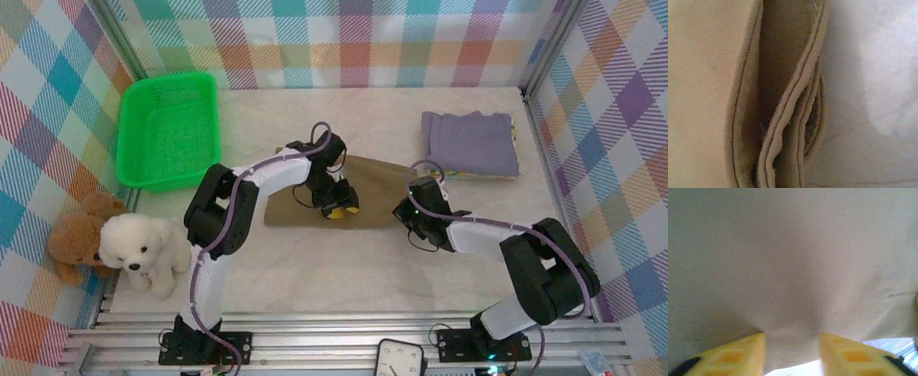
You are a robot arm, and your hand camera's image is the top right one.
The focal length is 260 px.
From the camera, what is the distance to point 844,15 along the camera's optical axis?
0.097 meters

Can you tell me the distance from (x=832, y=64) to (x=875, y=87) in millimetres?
18

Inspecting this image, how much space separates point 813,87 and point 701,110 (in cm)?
7.1

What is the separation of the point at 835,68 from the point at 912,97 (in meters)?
0.028

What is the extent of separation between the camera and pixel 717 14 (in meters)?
0.123

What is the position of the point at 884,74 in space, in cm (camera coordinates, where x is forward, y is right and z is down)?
(9.2, 3.1, -0.6)

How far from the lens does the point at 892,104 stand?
9.1 centimetres

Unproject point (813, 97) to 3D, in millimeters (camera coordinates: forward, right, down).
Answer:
(88, 7, 1)

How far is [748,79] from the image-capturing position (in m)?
0.084

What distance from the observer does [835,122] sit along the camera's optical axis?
0.100 meters

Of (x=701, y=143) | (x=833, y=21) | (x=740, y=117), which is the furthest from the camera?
(x=701, y=143)

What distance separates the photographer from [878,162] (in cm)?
9.3

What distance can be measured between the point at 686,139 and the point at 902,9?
119 mm

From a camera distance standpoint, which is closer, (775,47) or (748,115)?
(748,115)

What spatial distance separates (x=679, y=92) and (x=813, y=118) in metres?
0.084

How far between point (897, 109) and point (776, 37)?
5.2 cm

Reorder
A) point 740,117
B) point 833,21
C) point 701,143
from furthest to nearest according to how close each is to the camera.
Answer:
point 701,143, point 833,21, point 740,117

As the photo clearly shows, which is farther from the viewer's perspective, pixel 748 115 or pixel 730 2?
pixel 730 2

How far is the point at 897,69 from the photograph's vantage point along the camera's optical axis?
3.53 inches

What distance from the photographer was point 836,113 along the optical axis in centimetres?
10.0

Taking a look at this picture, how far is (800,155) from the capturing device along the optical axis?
8.2 cm

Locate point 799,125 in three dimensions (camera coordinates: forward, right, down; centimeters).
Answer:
(8.4, 0.2, 1.0)
